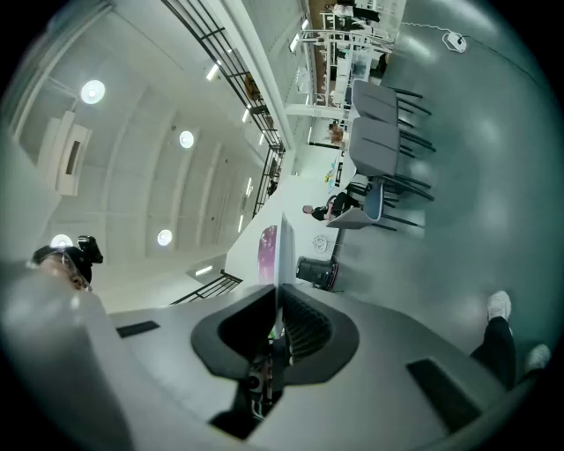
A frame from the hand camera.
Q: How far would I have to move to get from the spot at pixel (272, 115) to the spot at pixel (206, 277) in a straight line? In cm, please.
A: 788.6 cm
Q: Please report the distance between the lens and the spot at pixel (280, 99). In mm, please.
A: 2983 mm
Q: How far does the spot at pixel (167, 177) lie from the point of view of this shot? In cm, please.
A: 426.9 cm
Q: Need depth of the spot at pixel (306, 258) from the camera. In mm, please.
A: 4010 mm
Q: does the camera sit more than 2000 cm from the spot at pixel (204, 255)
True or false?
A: False
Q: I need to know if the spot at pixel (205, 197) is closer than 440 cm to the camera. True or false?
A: False
